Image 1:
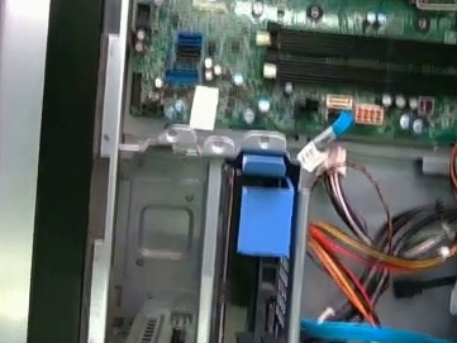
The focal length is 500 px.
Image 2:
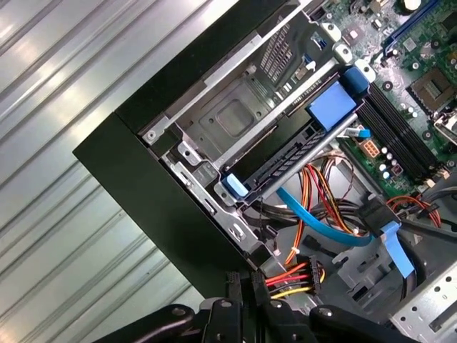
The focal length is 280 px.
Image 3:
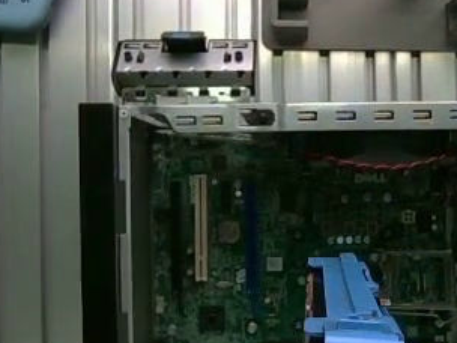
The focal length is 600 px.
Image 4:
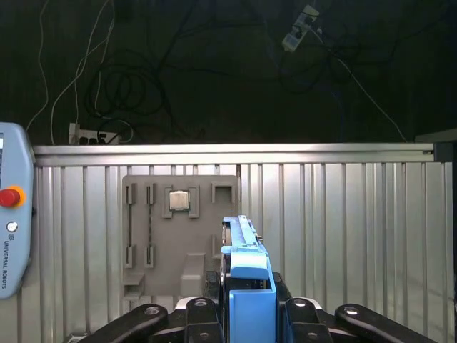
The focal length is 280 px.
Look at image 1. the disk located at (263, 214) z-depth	7.9 inches
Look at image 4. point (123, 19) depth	52.8 inches
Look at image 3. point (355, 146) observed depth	18.4 inches
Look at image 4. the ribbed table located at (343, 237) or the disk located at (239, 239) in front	the disk
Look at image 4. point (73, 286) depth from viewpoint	20.0 inches
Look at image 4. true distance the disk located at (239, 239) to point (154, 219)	14.3 inches
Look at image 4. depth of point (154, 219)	19.9 inches
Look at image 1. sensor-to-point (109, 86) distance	7.4 inches
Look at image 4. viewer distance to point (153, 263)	19.5 inches
